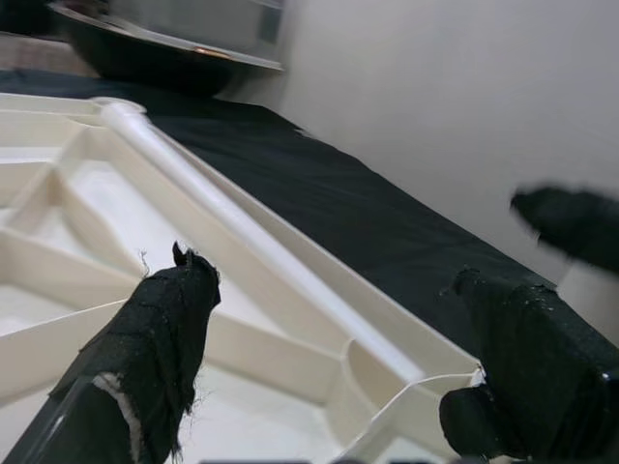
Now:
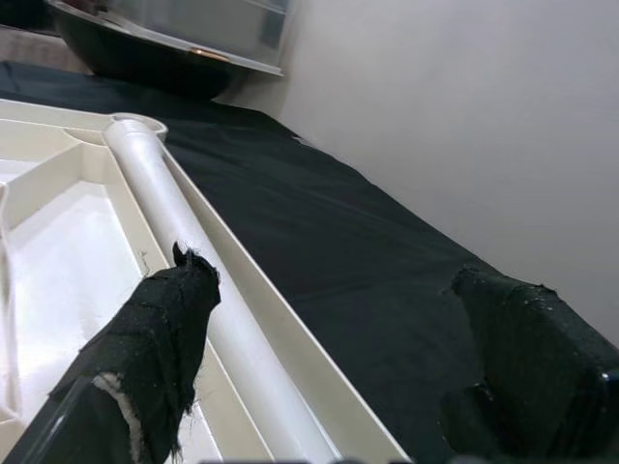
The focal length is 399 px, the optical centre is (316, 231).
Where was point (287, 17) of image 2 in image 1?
[284, 13]
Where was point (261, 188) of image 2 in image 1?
[266, 178]
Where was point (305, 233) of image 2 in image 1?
[309, 219]
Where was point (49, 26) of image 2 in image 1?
[54, 32]
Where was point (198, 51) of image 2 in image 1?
[200, 50]
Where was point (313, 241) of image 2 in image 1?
[318, 226]
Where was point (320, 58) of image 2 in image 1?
[319, 51]
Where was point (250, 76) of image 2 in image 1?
[250, 72]
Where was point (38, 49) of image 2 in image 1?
[43, 55]
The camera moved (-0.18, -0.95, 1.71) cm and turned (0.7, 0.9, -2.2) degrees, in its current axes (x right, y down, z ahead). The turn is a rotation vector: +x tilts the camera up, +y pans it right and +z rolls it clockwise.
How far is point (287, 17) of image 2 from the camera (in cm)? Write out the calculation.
Same point in image 1: (284, 13)
Lens distortion: small
With the camera's turn undone = (284, 13) rotated by (-0.7, -0.9, 2.2) degrees = (286, 18)
Shift in x = 286 - 287 = -1 px, too small to triangulate
Depth by eye ~ 75.9 cm
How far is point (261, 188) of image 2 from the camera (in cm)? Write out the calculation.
Same point in image 1: (266, 178)
Lens distortion: small
With the camera's turn undone = (266, 178) rotated by (-0.7, -0.9, 2.2) degrees = (262, 181)
Shift in y = 181 - 188 = -7 px, too small to triangulate
Depth by eye ~ 46.4 cm
